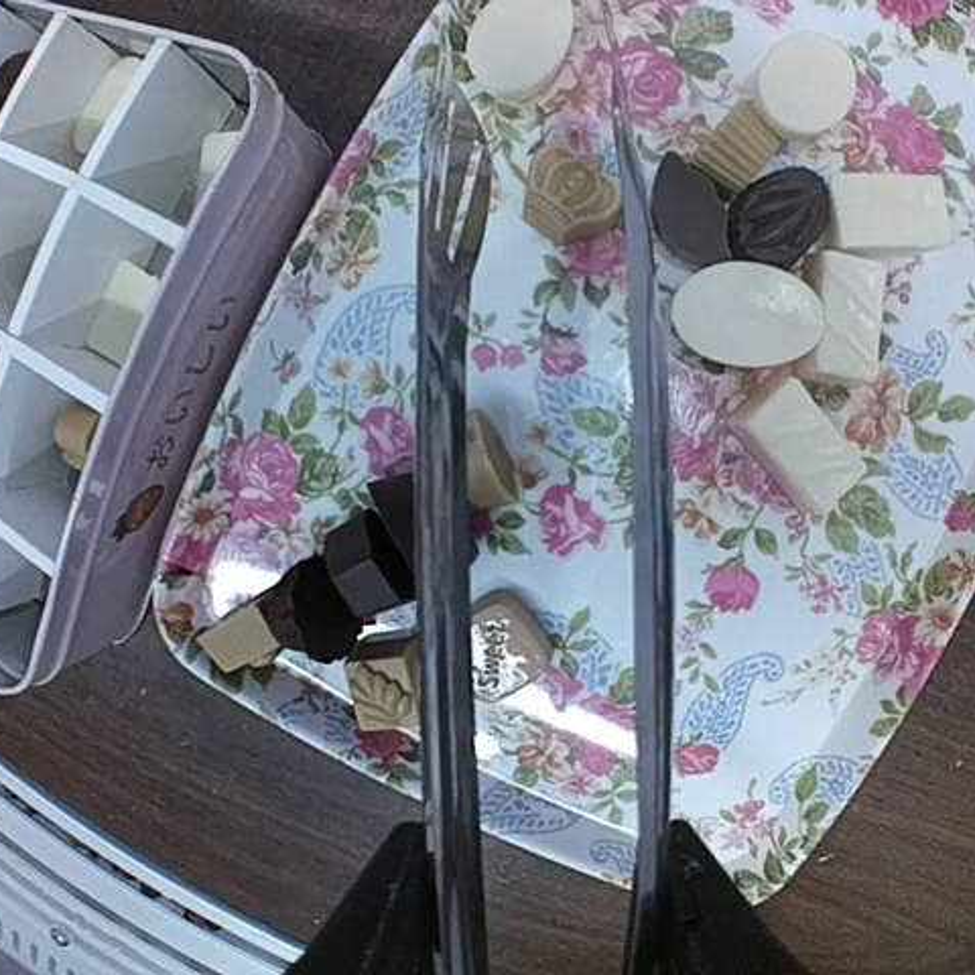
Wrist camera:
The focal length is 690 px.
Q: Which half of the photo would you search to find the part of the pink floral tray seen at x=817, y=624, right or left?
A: Right.
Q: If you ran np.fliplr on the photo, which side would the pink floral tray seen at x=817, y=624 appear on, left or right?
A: Left.
